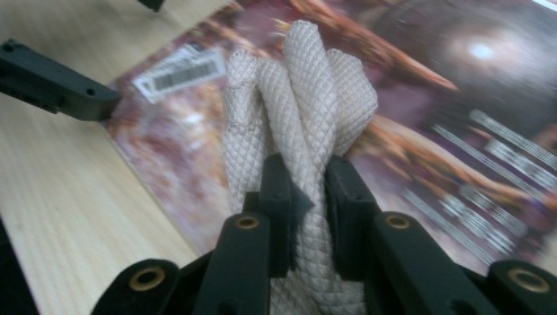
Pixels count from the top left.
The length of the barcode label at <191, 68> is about 4.5 cm.
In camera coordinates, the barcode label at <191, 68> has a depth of 14.4 cm.
